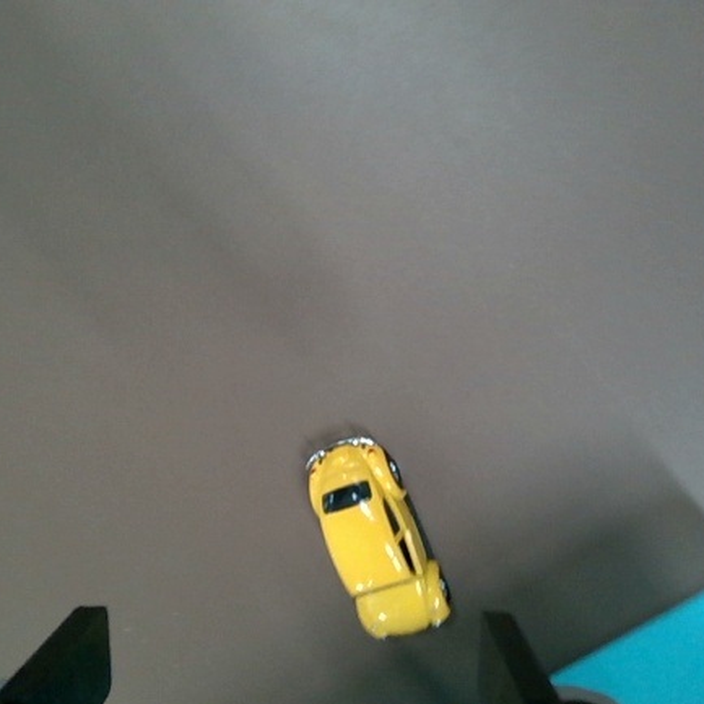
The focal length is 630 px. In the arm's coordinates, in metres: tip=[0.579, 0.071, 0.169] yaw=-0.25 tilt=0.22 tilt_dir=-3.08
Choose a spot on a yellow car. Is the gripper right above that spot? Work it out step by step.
Yellow car: at (379, 551)
Where the gripper would land: (382, 458)
Error right in the image: about 0.000 m
Error up in the image: about -0.042 m
Image right, in the arm's axes = (cos(yaw), sin(yaw)) = (cos(-0.25), sin(-0.25)) = (0.969, -0.247)
Image up, in the arm's axes = (-sin(yaw), cos(yaw)) = (0.247, 0.969)
Move = error right * image right + error up * image up = 0.000 * (0.969, -0.247) + (-0.042) * (0.247, 0.969) = (-0.010, -0.041) m
New position = tip + move = (0.579, 0.071) + (-0.010, -0.041) = (0.569, 0.030) m
Distance to move = sqrt((-0.010)^2 + (-0.041)^2) = 0.042 m
Lined up (within 0.02 m)? 0.042 >= 0.02, so no
